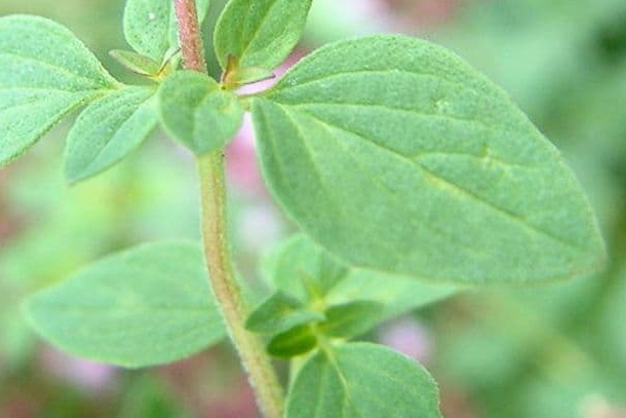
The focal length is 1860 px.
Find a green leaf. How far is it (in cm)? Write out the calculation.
Pixel: (419, 167)
Endpoints: (256, 100), (603, 254)
Span in pixels = √((603 − 256)² + (254 − 100)²) = 380 px
Physical span ≈ 2.7 cm
Depth = focal length × physical span / span in pixels = 1860 × 2.7 / 380 = 13.2 cm
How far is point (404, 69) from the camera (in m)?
0.136
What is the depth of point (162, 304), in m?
0.166
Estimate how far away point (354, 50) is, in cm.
13.8
